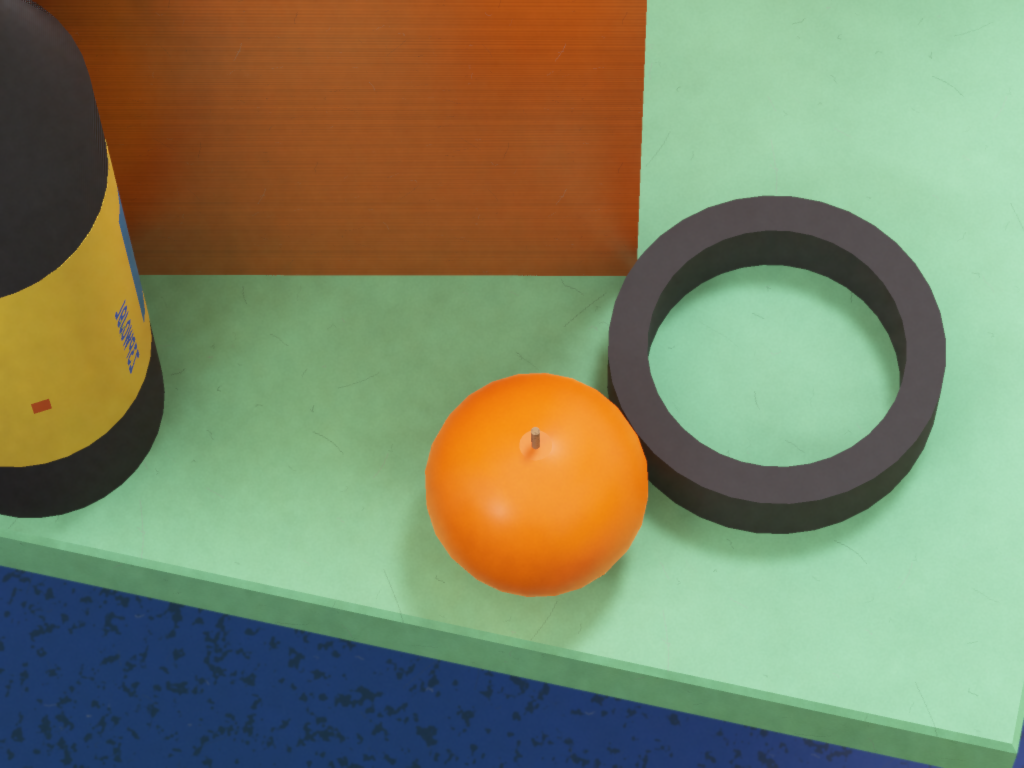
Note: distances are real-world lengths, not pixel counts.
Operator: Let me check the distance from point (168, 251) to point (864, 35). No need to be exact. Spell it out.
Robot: Nine inches.
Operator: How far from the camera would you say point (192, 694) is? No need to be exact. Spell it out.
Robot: Eighty inches.
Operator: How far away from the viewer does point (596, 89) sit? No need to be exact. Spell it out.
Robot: Forty-one inches.
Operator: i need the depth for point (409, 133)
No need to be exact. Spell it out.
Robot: Forty-two inches.
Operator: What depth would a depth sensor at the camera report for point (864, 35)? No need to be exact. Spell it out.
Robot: Forty-six inches.
